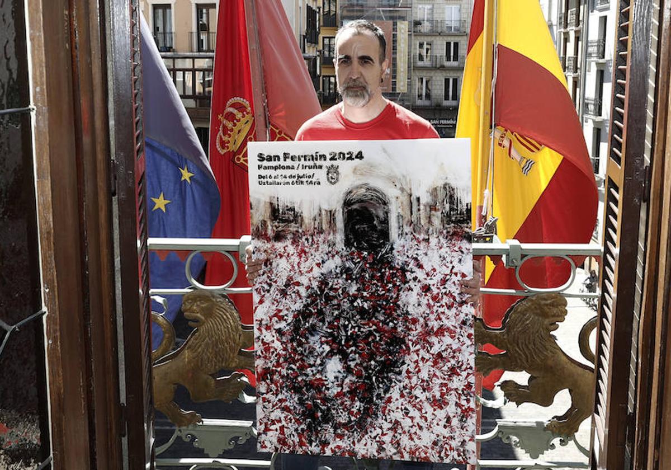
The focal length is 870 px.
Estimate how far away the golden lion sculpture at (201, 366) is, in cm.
235.0
